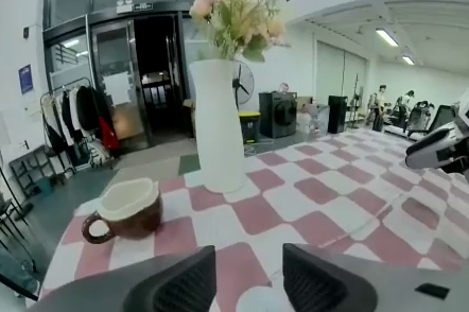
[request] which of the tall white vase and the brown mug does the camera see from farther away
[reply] the tall white vase
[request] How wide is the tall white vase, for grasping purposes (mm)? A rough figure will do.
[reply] 79 mm
